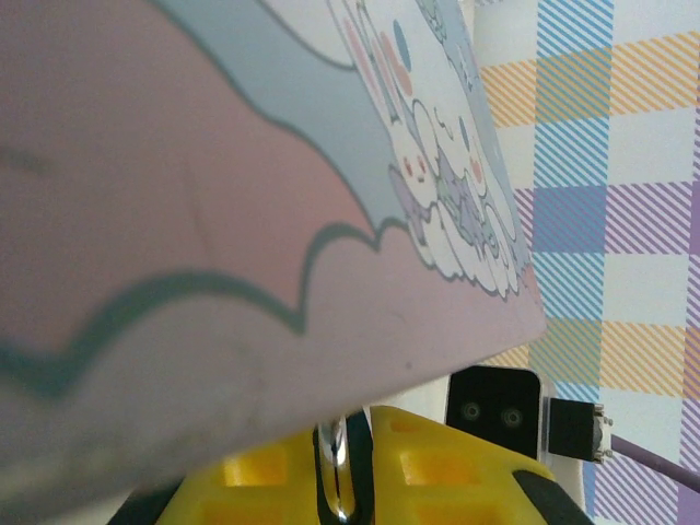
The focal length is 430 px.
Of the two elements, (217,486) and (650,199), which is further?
(650,199)

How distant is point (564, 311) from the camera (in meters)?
0.576

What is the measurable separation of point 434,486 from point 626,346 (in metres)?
0.603

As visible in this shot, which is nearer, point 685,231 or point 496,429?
point 496,429

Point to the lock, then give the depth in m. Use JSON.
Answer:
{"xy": [337, 465], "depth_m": 0.082}

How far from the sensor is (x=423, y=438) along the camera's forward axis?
7.3cm

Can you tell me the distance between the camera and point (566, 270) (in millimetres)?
575

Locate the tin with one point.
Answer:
(219,219)

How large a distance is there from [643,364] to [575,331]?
8.5cm

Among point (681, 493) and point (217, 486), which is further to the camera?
point (681, 493)

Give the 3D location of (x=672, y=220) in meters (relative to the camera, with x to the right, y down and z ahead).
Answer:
(0.403, -0.053, 0.521)

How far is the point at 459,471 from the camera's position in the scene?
7.2cm

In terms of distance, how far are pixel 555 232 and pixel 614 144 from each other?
130mm

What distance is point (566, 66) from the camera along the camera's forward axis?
56.7 centimetres

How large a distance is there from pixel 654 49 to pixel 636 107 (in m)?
0.070

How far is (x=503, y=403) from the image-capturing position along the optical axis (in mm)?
185

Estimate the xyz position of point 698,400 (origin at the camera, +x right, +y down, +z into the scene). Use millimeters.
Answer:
(430, 166, 515)

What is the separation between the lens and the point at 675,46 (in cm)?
51.5

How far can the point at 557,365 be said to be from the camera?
58.3 centimetres
